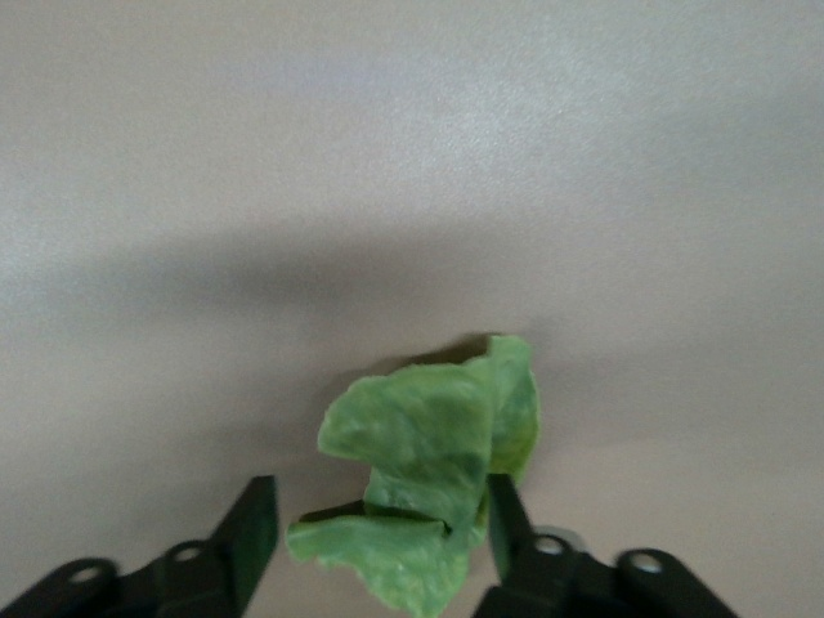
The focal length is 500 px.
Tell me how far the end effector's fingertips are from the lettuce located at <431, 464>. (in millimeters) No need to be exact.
20mm

